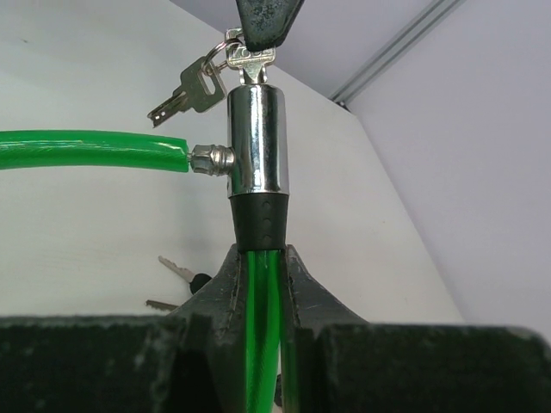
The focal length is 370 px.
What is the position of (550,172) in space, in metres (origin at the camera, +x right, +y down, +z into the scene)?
(0.424, -0.053, 0.577)

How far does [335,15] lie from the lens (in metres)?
0.723

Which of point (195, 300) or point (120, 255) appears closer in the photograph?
point (195, 300)

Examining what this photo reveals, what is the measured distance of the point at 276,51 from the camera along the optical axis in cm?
75.4

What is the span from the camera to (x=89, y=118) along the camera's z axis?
1.000 ft

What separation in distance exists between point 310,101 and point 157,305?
1.777 ft

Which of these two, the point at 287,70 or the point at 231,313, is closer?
the point at 231,313

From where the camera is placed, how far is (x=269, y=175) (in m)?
0.124

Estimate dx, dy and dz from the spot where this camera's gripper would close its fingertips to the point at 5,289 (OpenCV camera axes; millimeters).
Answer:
(-143, 27, 47)

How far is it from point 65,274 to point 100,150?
142mm

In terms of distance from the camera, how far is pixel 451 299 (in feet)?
2.068

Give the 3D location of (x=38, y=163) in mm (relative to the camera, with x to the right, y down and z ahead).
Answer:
(-75, -13, 114)

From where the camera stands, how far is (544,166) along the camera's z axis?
584mm

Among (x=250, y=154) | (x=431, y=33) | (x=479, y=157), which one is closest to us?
(x=250, y=154)

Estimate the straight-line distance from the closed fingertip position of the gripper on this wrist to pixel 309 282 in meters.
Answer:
0.051

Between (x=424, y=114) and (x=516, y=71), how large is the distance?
0.541 ft

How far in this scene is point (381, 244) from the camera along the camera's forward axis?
1.849ft

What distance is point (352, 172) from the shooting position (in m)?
0.645

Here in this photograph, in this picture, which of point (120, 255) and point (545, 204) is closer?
point (120, 255)

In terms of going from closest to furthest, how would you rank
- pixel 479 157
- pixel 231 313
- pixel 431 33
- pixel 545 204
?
pixel 231 313, pixel 545 204, pixel 479 157, pixel 431 33

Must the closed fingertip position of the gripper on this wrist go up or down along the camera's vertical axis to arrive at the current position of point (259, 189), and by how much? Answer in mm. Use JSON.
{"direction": "up", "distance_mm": 24}

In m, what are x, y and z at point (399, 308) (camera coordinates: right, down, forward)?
(0.162, 0.134, 0.490)

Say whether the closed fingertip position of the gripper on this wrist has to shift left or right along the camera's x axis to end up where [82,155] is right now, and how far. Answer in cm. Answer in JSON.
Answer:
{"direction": "left", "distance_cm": 5.7}

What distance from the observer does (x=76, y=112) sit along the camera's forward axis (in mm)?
298

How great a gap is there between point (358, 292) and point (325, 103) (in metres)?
0.438

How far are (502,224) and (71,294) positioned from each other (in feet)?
2.072

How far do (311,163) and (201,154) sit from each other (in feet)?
1.437
